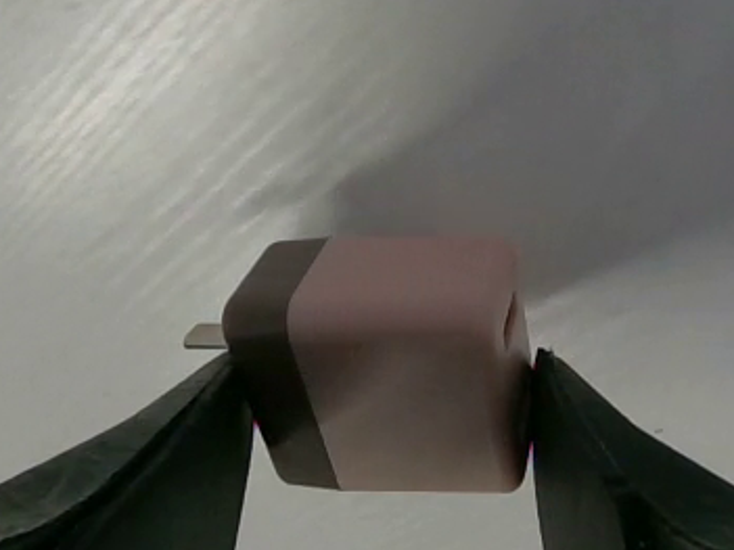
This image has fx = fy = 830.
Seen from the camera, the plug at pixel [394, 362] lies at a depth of 12.8 cm.
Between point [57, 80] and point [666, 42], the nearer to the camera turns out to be point [666, 42].
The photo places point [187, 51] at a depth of 15.3 cm.
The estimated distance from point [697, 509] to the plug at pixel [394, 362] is 5.8 cm.
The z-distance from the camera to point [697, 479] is 8.7 cm.
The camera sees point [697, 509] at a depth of 7.7 cm.
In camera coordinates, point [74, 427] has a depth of 20.9 cm.
